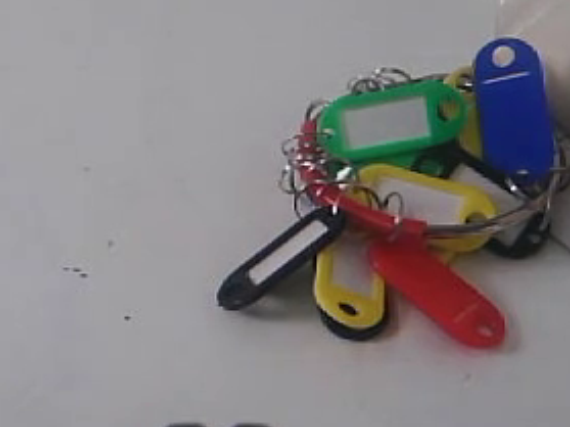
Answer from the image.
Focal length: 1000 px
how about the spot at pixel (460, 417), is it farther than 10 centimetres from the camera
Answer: yes
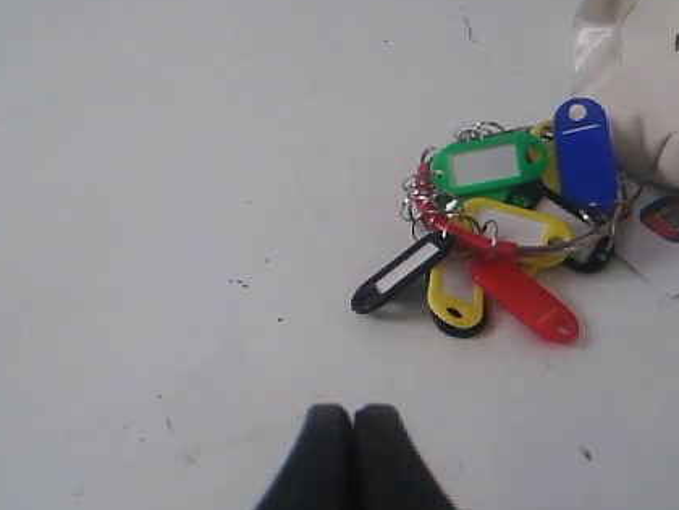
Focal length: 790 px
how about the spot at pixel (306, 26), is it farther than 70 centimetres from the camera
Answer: no
